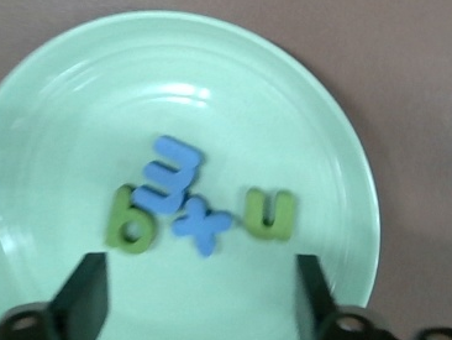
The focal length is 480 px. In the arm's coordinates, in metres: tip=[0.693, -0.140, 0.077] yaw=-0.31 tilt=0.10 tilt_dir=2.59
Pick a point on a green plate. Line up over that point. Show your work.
Green plate: at (53, 119)
Spot straight below the gripper: (224, 226)
Offset right in the image ≈ -0.085 m
Offset up in the image ≈ 0.056 m
Image right, in the arm's axes = (cos(yaw), sin(yaw)) = (cos(-0.31), sin(-0.31)) = (0.952, -0.305)
Image up, in the arm's axes = (-sin(yaw), cos(yaw)) = (0.305, 0.952)
Move = offset right × image right + offset up × image up = -0.085 × (0.952, -0.305) + 0.056 × (0.305, 0.952) = (-0.064, 0.079) m
Target = tip + move = (0.693, -0.140) + (-0.064, 0.079) = (0.629, -0.061) m
Length of the move = √((-0.064)² + 0.079²) = 0.102 m
Lined up before the move (within 0.02 m)? 0.102 ≥ 0.02, so no
